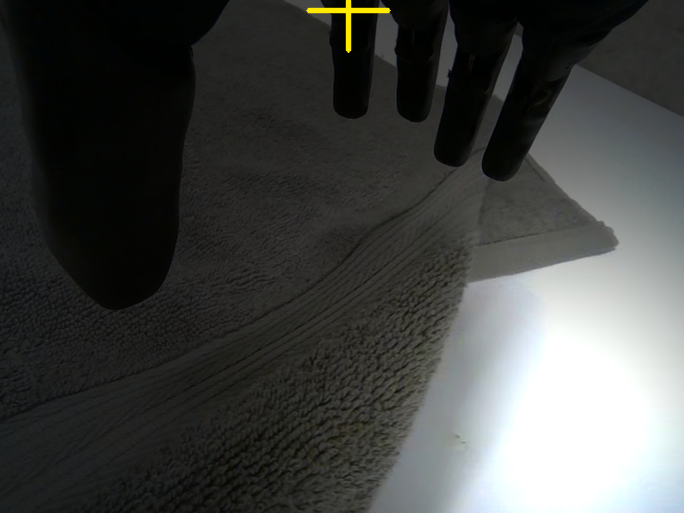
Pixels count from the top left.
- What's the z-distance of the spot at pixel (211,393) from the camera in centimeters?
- 13.0cm
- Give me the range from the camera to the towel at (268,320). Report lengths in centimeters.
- 15.5cm
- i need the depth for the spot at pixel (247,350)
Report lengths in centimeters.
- 14.3cm
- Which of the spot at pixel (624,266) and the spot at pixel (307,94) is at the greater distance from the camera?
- the spot at pixel (307,94)
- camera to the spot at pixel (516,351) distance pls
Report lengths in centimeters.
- 19.9cm
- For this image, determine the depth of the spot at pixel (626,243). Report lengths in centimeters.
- 28.8cm
